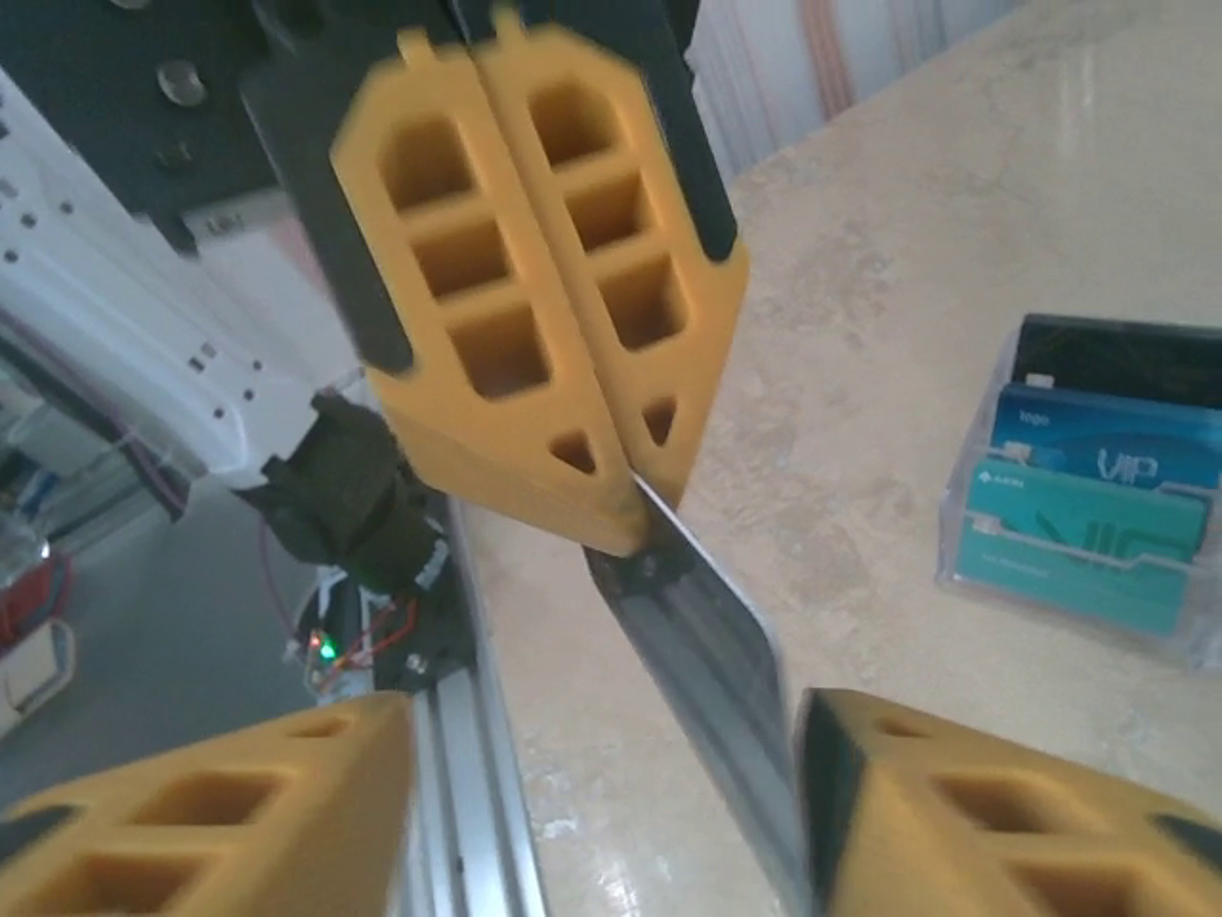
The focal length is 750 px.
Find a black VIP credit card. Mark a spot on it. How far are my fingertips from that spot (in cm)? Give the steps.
Where the fingertips would meet: pixel (612, 725), depth ≈ 9.4 cm
Black VIP credit card: pixel (1148, 362), depth ≈ 32.4 cm
Ahead = object depth - fingertip depth = 32.4 - 9.4 = 23.0 cm
Right of the fingertips ≈ 23.5 cm
Down from the fingertips ≈ -7.4 cm
Total distance = sqrt(ahead^2 + right^2 + down^2) = sqrt(23.0^2 + 23.5^2 + (-7.4)^2) = 33.7 cm
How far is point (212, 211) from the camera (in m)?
0.13
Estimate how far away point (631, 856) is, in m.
0.35
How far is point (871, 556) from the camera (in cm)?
39.5
